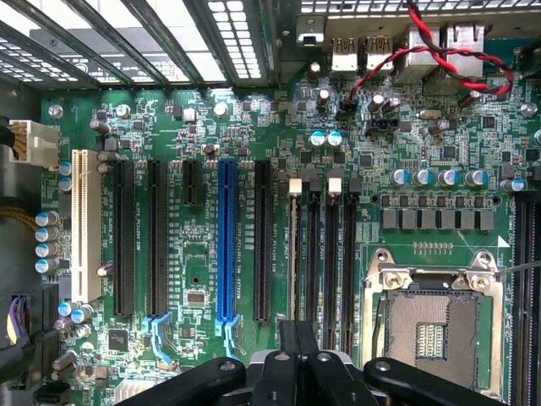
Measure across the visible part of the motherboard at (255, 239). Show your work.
True size ~ 27.0 cm
Opposite edges: (54, 242), (527, 237)
Size in the image = sqrt((527 - 54)**2 + (242 - 237)**2) = 473 px
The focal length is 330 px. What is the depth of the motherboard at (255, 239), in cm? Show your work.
Depth = focal length * true size / size in the image = 330 * 27.0 / 473 = 18.8 cm
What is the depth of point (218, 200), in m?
0.186
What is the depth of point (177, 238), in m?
0.196
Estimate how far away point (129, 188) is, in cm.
19.3
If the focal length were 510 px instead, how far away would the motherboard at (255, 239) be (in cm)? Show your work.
Depth = focal length * true size / size in the image = 510 * 27.0 / 473 = 29.1 cm
